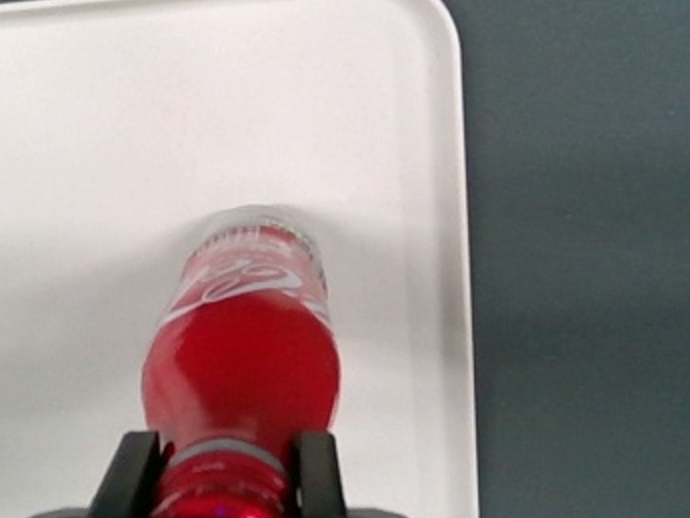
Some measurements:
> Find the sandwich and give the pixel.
Not in this picture
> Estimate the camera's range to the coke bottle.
0.186 meters
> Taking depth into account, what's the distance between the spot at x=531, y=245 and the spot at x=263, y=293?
0.159 meters
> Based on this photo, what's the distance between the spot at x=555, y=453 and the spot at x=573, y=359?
0.045 meters
